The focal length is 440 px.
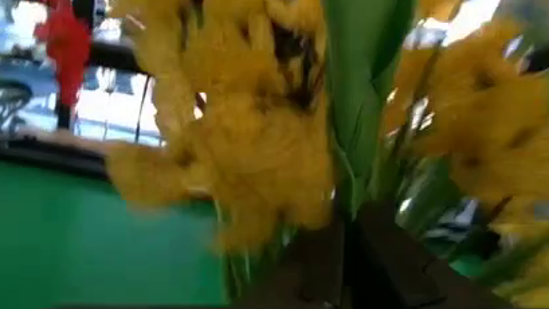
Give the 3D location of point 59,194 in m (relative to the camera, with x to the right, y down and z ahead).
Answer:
(-0.275, 0.051, 0.576)

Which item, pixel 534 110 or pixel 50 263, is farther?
pixel 50 263

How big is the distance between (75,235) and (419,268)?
49.7 cm

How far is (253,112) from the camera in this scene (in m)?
0.104

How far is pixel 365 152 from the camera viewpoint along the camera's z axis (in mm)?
103

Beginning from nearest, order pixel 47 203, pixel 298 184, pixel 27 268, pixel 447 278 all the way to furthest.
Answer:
pixel 447 278 → pixel 298 184 → pixel 27 268 → pixel 47 203

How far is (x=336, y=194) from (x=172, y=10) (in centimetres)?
5.9

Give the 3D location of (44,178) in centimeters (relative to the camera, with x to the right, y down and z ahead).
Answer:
(-31.2, 3.2, 61.1)

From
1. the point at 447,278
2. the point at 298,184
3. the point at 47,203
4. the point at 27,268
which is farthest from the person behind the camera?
the point at 47,203

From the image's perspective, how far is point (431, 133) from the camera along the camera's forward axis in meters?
0.120

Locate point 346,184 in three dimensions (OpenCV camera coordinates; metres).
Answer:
(0.017, 0.007, 0.102)

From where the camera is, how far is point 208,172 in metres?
0.105

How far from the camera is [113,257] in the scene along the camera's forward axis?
474 millimetres

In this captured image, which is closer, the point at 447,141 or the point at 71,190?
the point at 447,141

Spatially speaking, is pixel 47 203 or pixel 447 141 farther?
pixel 47 203

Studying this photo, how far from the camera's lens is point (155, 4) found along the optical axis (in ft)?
0.343

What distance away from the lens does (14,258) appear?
43.9 centimetres

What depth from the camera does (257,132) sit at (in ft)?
0.339

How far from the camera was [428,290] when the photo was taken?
0.202 feet

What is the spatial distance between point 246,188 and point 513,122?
7.9 cm

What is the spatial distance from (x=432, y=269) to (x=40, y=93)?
2.822m

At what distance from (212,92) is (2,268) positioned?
0.417 meters

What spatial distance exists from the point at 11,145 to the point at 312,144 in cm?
66.5
